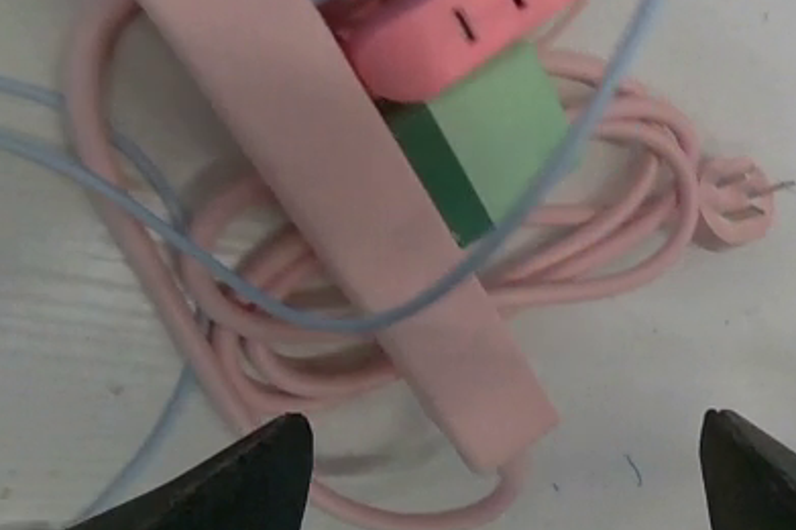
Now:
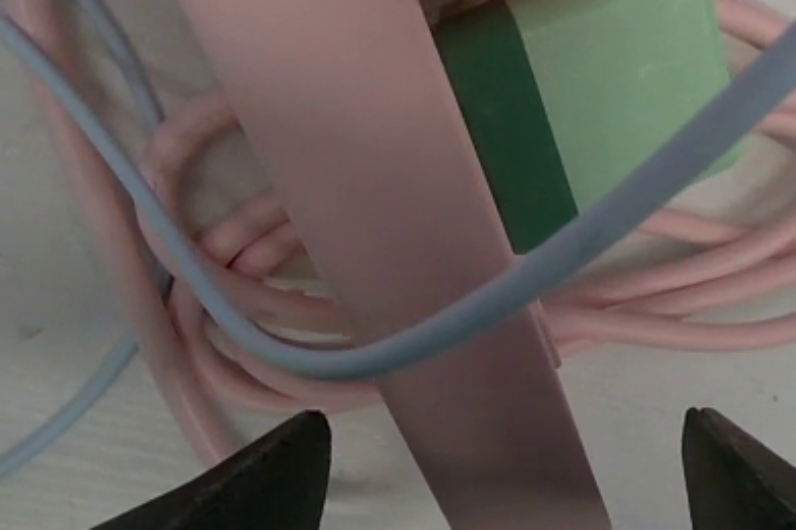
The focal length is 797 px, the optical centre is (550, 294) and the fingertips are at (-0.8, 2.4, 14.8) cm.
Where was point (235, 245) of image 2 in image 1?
[256, 290]
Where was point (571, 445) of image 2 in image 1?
[520, 366]
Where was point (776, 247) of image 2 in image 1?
[625, 216]
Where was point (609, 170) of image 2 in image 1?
[505, 192]
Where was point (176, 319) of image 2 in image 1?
[218, 353]
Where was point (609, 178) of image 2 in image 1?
[506, 198]
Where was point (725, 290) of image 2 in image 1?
[597, 253]
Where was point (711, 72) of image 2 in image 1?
[553, 120]
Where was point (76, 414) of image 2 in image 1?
[157, 444]
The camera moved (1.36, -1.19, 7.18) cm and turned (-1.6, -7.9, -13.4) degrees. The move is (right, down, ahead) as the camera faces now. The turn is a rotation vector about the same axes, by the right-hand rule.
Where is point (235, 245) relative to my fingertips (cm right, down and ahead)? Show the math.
In image 1: (256, 290)
Lens distortion: small
With the camera's turn undone = (256, 290) rotated by (1.6, 7.9, 13.4) degrees = (385, 215)
Disparity in x = 385 - 235 = 150 px
Pixels from centre = 385 - 550 = -165 px
Depth = (focal length · move right - pixels from centre · move ahead) / disparity = (797 · 1.36 - (-165) · 7.18) / 150 = (1083.92 - (-1184.7)) / 150 = 2268.62 / 150 = 15.1 cm
Right of the camera = (x - centre x) · depth / focal length = (235 - 550) · 15.1 / 797 = -6.0 cm
Down from the camera = (y - centre y) · depth / focal length = (245 - 294) · 15.1 / 797 = -0.9 cm
Offset = (right, down, depth) - fingertips = (-6.0, -0.9, 15.1) - (-0.8, 2.4, 14.8) = (-5.2, -3.3, 0.3) cm
Between the fingers? no
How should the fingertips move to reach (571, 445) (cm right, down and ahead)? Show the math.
In image 1: (520, 366)
Lens distortion: small
With the camera's turn undone = (520, 366) rotated by (1.6, 7.9, 13.4) degrees = (616, 348)
Disparity in y = 348 - 445 = -97 px
Pixels from centre = 348 - 294 = 54 px
Depth = (focal length · move down - pixels from centre · move ahead) / disparity = (797 · (-1.19) - 54 · 7.18) / (-97) = (-948.43 - 387.72) / (-97) = -1336.15 / (-97) = 13.8 cm
Right of the camera = (x - centre x) · depth / focal length = (571 - 550) · 13.8 / 797 = 0.4 cm
Down from the camera = (y - centre y) · depth / focal length = (445 - 294) · 13.8 / 797 = 2.6 cm
Offset = (right, down, depth) - fingertips = (0.4, 2.6, 13.8) - (-0.8, 2.4, 14.8) = (1.2, 0.2, -1.0) cm
Between the fingers? yes
